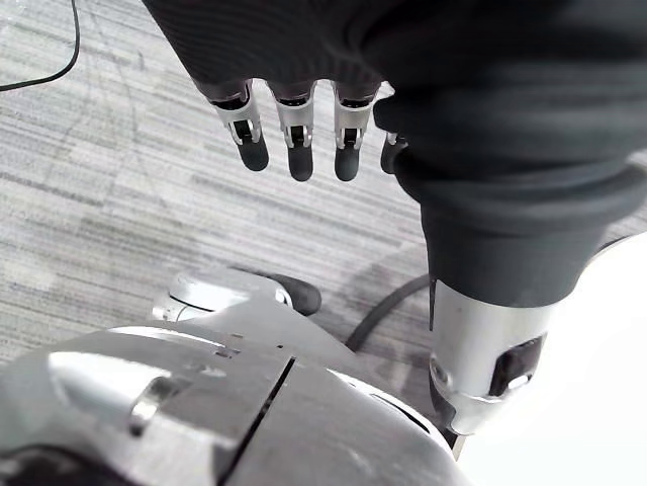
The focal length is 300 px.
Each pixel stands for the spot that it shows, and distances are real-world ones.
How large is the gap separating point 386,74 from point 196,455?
117 mm

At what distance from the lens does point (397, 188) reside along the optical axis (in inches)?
25.34

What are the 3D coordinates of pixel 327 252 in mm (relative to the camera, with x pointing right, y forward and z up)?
(-9, 596, 0)

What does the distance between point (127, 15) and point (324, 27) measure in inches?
31.59

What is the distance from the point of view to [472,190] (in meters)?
0.060

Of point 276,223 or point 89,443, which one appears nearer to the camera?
point 89,443

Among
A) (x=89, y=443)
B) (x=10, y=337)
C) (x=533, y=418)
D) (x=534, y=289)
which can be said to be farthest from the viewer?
(x=10, y=337)

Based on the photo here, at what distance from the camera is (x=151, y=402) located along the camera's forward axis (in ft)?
0.362

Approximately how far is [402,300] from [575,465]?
38.4 cm

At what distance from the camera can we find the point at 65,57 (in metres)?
0.580

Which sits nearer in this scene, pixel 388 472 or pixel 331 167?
pixel 388 472

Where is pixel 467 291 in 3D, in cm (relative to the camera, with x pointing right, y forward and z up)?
(3.2, 7.3, -0.9)

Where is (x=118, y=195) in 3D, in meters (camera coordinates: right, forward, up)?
(-0.385, 0.555, 0.102)

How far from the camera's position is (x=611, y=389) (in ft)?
0.819

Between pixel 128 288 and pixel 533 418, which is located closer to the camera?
pixel 533 418

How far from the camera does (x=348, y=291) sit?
1.937ft

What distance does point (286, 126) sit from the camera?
0.533 ft

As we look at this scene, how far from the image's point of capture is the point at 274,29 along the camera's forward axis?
7.2cm

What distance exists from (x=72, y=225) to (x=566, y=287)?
691 mm

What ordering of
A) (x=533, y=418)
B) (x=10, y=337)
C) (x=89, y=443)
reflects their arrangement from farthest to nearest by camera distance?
(x=10, y=337), (x=533, y=418), (x=89, y=443)

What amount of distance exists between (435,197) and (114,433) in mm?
119

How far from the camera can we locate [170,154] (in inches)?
22.87

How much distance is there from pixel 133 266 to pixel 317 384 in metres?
0.523
